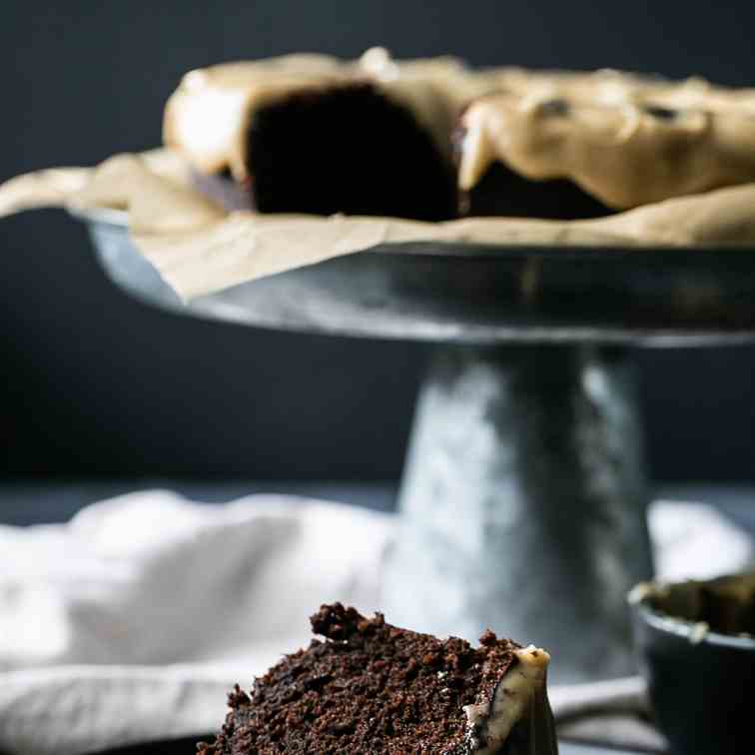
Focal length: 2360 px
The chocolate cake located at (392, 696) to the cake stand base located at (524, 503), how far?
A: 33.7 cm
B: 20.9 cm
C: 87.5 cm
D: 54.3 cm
B
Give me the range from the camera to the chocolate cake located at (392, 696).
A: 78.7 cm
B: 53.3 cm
B
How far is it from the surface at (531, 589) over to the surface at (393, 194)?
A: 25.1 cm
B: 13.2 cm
B
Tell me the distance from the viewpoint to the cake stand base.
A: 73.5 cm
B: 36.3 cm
A
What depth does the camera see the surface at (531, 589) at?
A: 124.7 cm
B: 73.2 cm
B
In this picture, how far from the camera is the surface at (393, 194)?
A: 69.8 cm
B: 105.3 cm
A
